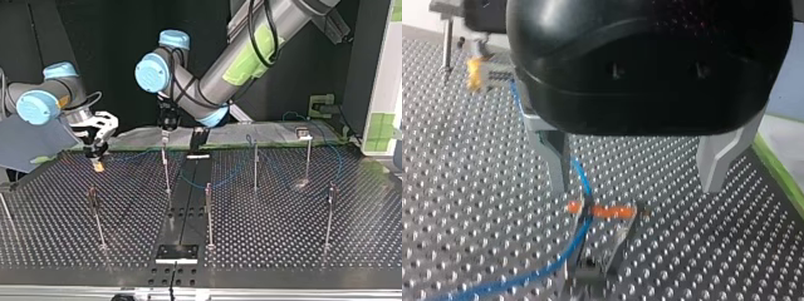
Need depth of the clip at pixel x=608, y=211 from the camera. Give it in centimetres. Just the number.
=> 19.2
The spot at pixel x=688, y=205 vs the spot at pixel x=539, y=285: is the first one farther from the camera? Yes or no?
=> Yes.
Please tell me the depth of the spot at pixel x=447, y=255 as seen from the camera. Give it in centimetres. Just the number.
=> 33.6
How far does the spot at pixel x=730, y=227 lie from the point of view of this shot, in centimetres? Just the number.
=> 48.9
